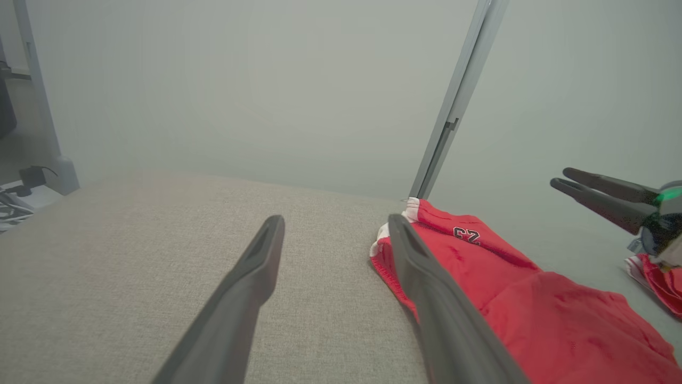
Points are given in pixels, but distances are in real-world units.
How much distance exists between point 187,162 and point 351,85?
464mm

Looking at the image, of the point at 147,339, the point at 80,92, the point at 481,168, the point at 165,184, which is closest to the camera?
the point at 147,339

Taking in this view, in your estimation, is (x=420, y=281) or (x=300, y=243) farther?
(x=300, y=243)

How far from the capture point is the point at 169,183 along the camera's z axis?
1.256 ft

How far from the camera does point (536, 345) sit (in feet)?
0.771

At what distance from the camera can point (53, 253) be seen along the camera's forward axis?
236mm

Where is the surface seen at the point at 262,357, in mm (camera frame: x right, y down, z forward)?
(-57, 113, 192)

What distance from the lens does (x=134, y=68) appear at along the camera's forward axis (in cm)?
55.6

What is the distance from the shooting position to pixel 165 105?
60.2 centimetres

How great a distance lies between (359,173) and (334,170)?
0.238 feet

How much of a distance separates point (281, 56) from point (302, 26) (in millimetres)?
78

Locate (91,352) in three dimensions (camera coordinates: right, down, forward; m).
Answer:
(-0.171, 0.102, 0.171)

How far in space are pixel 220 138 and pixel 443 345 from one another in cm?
70.8

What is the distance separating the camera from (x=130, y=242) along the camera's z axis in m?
0.263

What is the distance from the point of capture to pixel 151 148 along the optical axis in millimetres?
646

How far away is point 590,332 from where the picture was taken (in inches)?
9.77

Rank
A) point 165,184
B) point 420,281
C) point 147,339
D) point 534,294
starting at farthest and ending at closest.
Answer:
point 165,184
point 534,294
point 147,339
point 420,281

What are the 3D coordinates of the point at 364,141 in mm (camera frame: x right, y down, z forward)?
(65, -167, 701)

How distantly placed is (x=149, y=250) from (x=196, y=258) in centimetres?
4.8

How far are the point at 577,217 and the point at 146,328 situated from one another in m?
1.225

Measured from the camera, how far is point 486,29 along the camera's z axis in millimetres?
615

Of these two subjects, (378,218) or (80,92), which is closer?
(378,218)

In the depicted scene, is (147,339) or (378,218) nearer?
(147,339)
